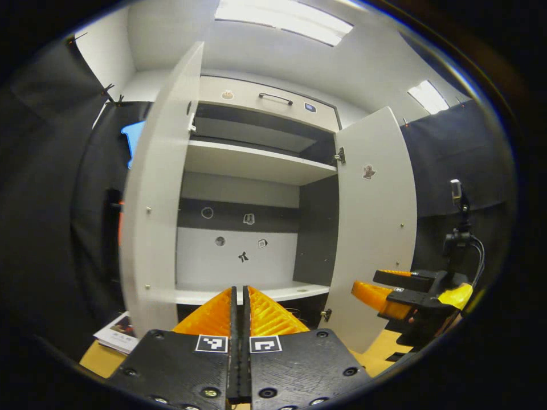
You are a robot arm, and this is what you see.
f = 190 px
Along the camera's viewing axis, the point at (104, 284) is 18.0 in out.
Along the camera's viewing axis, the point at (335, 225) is 21.7 in out.
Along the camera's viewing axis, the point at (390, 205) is 14.0 in out.
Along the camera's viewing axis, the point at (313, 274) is 24.2 in out.
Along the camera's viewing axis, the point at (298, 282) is 25.5 in out.
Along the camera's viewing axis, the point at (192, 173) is 23.2 in out.
